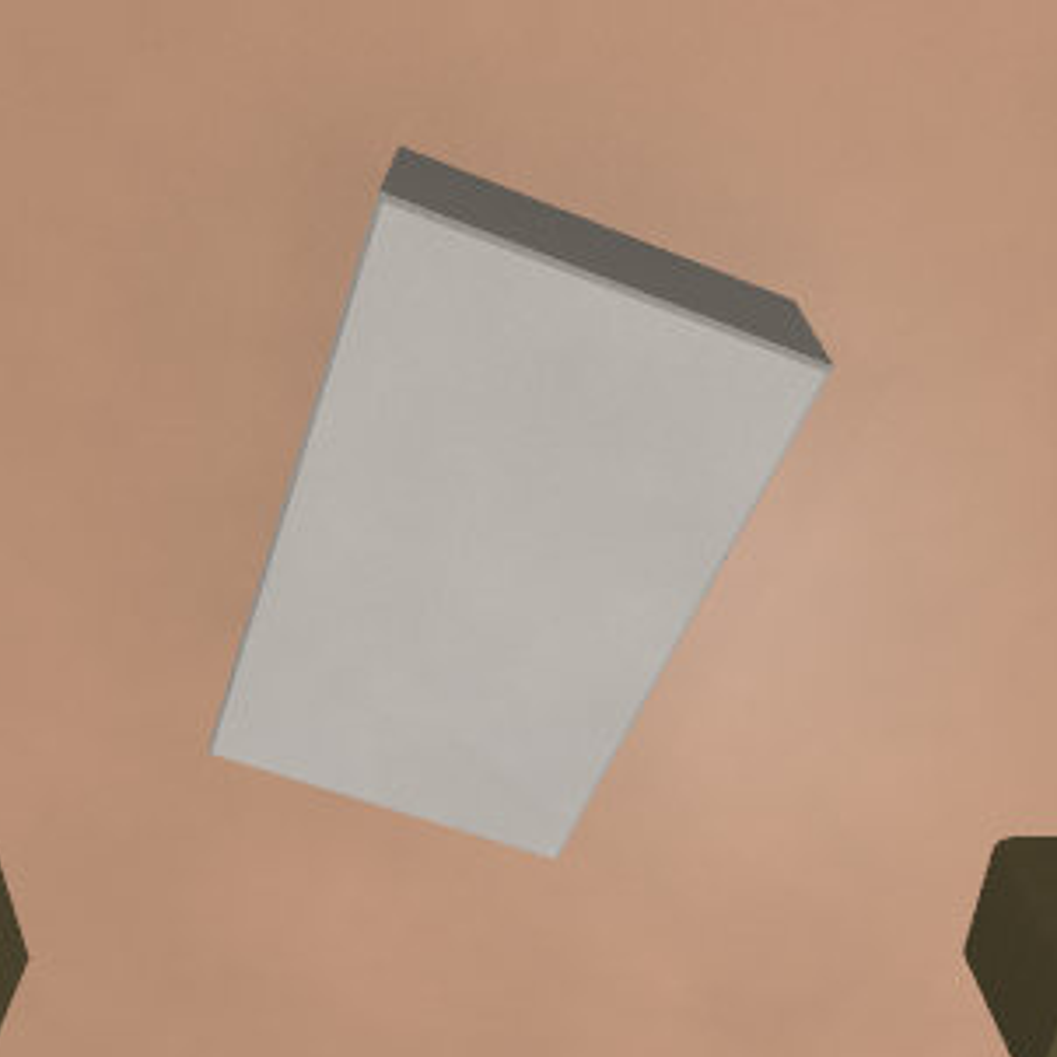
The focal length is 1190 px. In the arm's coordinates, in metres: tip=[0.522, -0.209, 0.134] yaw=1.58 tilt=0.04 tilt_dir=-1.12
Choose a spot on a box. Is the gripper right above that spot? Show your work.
Box: at (505, 505)
Spot straight below the gripper: (502, 559)
Offset right in the image ≈ 0.000 m
Offset up in the image ≈ 0.008 m
Image right, in the arm's axes = (cos(yaw), sin(yaw)) = (cos(1.58), sin(1.58)) = (-0.009, 1.000)
Image up, in the arm's axes = (-sin(yaw), cos(yaw)) = (-1.000, -0.009)
Move = offset right × image right + offset up × image up = 0.000 × (-0.009, 1.000) + 0.008 × (-1.000, -0.009) = (-0.008, 0.000) m
New position = tip + move = (0.522, -0.209) + (-0.008, 0.000) = (0.514, -0.209) m
Distance to move = √((-0.008)² + 0.000²) = 0.008 m
Lined up (within 0.02 m)? 0.008 < 0.02, so yes
